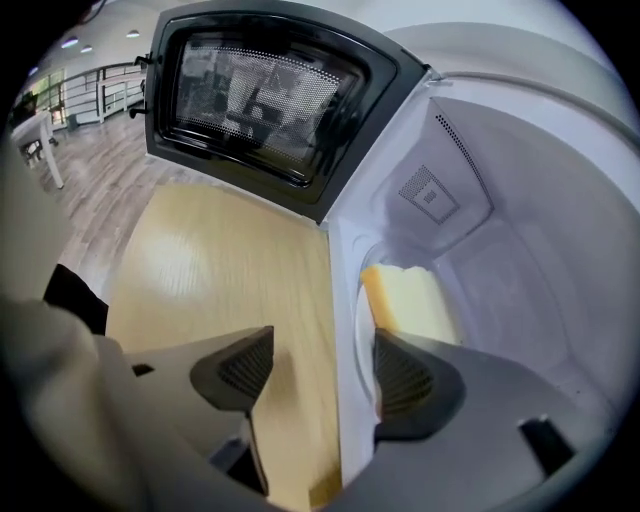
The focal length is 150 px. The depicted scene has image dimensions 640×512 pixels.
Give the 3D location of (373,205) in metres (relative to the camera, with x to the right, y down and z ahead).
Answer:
(0.072, -0.073, 0.205)

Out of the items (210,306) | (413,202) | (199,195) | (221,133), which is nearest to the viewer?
(210,306)

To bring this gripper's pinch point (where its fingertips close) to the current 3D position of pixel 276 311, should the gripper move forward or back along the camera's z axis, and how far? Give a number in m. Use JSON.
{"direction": "forward", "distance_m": 0.043}

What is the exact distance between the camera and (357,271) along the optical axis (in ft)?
0.527

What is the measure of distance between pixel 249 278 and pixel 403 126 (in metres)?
0.231

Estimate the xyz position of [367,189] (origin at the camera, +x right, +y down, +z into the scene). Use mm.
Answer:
(56, -84, 178)

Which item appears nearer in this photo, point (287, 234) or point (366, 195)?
point (366, 195)

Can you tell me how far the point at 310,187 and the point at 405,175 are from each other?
0.448 ft

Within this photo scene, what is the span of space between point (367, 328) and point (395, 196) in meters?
0.196

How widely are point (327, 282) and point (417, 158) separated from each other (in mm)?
207

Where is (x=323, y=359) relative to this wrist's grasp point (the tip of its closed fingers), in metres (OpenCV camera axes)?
(0.007, 0.056, 0.035)

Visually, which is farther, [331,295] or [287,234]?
[287,234]

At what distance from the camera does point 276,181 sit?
0.631ft

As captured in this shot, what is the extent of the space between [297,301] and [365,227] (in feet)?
0.471

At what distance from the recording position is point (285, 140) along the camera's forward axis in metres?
0.160

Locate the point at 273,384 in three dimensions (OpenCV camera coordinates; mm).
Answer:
(-46, 117, 109)

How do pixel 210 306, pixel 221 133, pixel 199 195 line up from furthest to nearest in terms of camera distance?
pixel 199 195
pixel 221 133
pixel 210 306

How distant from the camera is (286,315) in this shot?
0.498 ft

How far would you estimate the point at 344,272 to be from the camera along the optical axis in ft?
0.522

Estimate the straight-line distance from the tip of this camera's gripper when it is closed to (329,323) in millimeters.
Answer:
67

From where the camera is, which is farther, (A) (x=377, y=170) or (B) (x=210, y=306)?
(A) (x=377, y=170)

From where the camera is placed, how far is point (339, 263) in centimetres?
17.5

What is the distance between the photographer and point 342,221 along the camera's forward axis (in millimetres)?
207

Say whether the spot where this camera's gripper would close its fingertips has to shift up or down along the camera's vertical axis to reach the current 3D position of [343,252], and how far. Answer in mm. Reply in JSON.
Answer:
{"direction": "up", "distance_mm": 57}

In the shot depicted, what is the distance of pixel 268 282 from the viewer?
0.533ft

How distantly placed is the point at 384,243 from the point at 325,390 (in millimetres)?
205

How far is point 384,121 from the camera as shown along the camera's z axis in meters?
0.120
